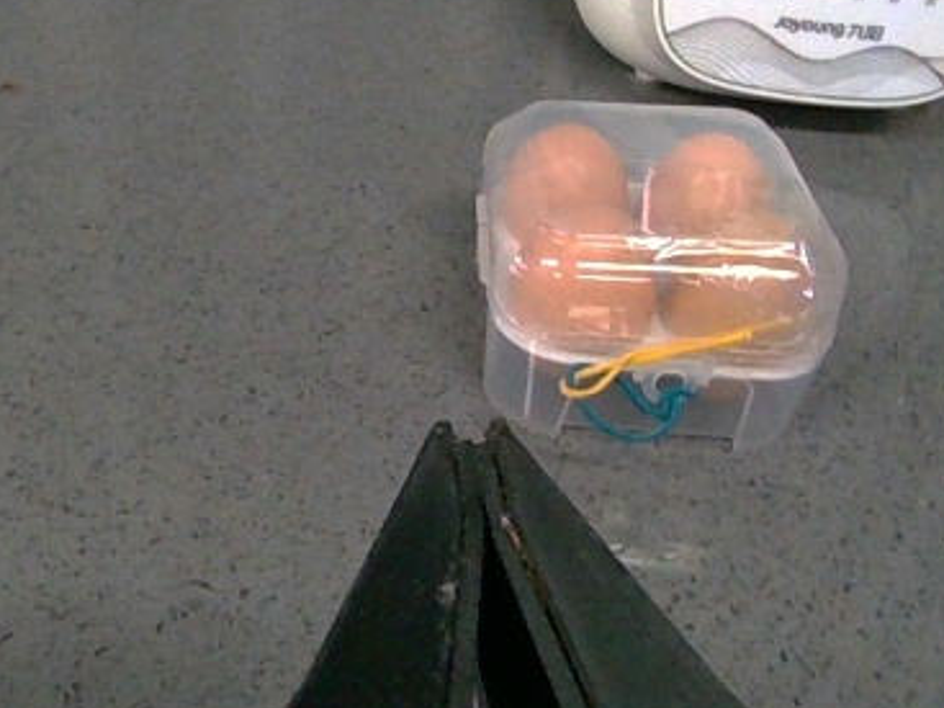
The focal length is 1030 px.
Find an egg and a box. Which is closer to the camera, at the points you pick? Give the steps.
Egg: at (708, 184), depth ≈ 31.6 cm
Box: at (662, 269), depth ≈ 28.0 cm
Comparison: 28.0 < 31.6
Closer: box
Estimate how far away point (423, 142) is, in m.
0.447
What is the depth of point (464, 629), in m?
0.071
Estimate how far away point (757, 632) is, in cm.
25.2
